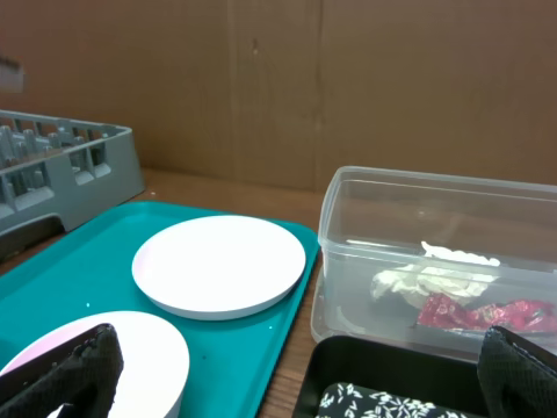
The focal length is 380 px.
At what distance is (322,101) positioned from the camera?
1.899 feet

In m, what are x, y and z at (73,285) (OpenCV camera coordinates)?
(-0.215, 0.080, 0.407)

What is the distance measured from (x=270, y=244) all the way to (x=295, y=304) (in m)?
0.109

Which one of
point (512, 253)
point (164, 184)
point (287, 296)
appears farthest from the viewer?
point (164, 184)

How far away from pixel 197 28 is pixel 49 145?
0.326m

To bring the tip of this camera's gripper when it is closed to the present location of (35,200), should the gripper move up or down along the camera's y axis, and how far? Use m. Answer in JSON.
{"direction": "up", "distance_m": 0.045}

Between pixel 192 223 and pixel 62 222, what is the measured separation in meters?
0.175

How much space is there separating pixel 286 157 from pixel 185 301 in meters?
0.334

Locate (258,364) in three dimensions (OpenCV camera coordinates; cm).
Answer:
(-1.6, 12.9, 31.5)

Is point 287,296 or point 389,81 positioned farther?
point 389,81

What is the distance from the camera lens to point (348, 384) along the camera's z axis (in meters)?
0.295

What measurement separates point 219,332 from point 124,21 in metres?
0.546

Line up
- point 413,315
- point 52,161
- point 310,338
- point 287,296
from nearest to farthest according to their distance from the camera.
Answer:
point 413,315 < point 310,338 < point 287,296 < point 52,161

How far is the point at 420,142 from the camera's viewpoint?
0.557 m

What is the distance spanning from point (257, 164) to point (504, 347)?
0.598 metres

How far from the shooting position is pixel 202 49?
0.605m

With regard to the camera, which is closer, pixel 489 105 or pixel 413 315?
pixel 413 315

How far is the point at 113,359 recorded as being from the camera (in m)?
0.095

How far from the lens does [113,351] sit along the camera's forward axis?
9.5 cm

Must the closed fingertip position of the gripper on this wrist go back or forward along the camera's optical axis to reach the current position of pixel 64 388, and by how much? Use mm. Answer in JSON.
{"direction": "back", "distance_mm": 19}

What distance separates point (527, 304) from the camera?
0.885ft

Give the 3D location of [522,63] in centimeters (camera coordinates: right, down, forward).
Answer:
(32.0, -19.1, 47.1)

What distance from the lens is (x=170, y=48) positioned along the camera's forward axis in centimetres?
62.2

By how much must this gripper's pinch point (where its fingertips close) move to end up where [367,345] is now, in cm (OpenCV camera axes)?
(6.2, 6.9, 18.6)

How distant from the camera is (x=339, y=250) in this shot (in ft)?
0.958

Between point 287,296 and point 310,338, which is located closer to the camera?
point 310,338

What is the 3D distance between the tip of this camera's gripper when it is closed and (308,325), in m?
0.276
